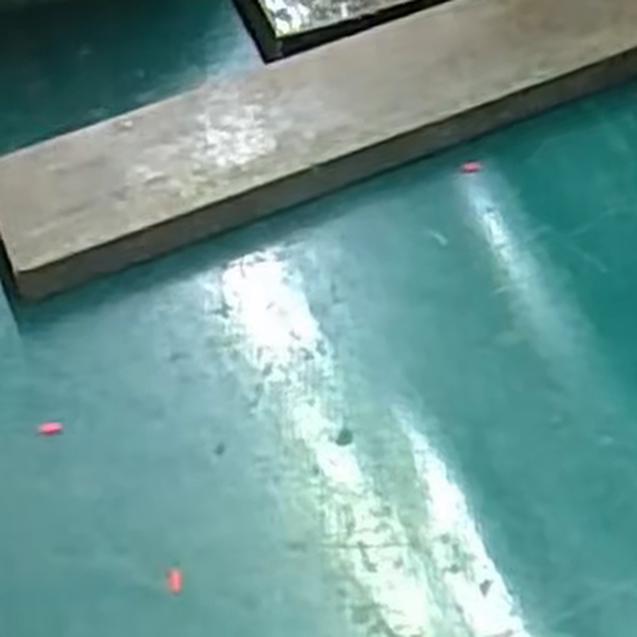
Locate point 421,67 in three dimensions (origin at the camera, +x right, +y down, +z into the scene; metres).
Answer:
(0.027, -0.065, 0.311)

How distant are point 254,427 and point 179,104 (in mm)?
86

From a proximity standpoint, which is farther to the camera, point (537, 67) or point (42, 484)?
point (537, 67)

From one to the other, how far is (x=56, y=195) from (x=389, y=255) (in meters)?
0.085

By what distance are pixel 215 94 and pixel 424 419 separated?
99 mm

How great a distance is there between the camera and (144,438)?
0.279 meters

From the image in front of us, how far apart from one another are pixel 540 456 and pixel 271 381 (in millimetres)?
64

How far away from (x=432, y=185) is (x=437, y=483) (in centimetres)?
8.3

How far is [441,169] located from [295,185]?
43 mm

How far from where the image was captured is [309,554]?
0.267 metres

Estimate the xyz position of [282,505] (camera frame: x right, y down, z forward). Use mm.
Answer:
(-8, 41, 272)

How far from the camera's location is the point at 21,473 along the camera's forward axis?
0.899ft

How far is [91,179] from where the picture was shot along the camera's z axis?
295 millimetres

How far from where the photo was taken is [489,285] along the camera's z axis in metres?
0.300

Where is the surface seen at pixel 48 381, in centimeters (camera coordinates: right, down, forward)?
(-6.4, 1.5, 28.5)

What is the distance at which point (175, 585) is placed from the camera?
26.3cm

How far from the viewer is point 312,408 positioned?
0.283 m

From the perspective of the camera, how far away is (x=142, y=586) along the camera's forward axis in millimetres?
262

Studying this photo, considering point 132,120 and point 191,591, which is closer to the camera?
point 191,591

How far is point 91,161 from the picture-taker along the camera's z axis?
0.297 m

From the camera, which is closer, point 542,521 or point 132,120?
point 542,521
